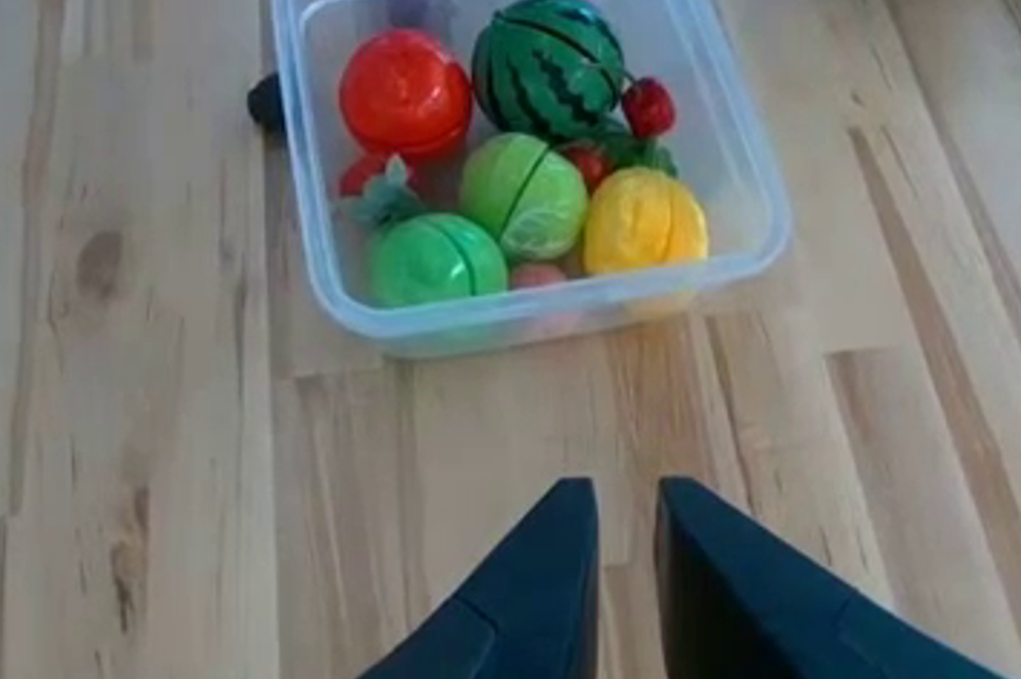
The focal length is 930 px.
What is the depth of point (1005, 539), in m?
0.375
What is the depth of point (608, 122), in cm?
40.2
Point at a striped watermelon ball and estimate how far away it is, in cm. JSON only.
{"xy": [553, 58], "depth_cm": 38.0}
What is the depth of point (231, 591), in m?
0.341
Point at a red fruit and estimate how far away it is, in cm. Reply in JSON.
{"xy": [404, 93], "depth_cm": 40.3}
